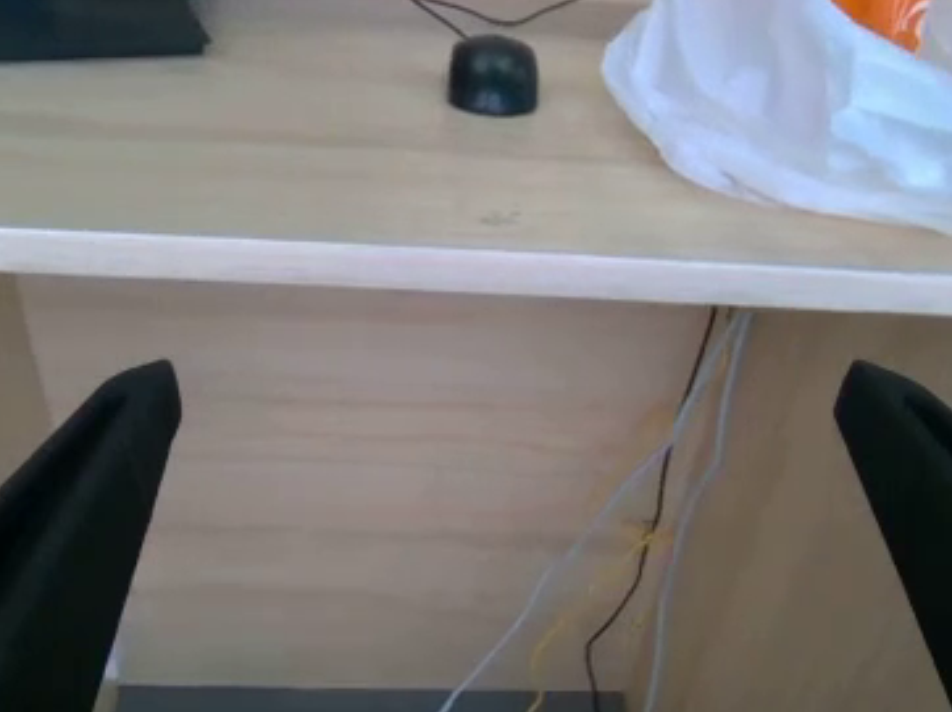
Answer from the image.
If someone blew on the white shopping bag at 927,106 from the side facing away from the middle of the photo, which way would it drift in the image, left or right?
Left

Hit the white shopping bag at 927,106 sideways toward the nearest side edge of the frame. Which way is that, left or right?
Right

